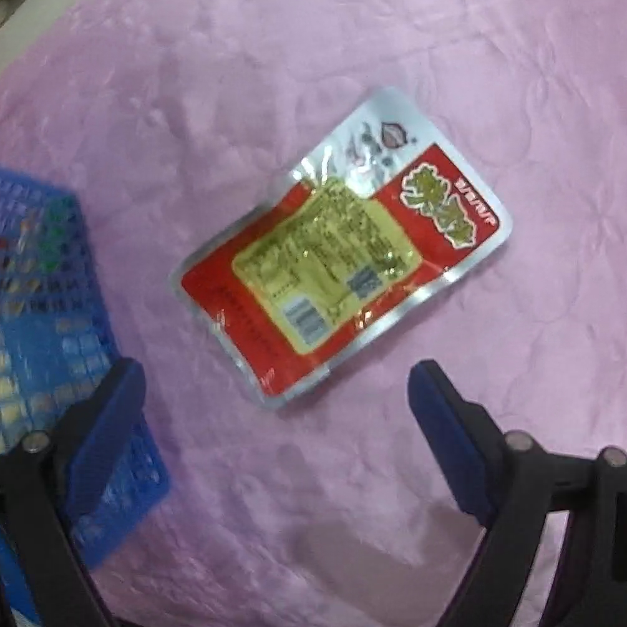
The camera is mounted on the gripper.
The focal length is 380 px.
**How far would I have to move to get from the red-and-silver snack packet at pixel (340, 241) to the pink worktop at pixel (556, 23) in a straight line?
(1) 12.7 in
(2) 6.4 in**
2

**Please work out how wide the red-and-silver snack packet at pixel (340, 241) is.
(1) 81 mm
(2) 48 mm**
1

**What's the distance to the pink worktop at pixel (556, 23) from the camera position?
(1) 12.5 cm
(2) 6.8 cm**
1

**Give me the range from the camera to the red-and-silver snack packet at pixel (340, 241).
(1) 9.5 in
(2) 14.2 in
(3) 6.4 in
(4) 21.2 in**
3

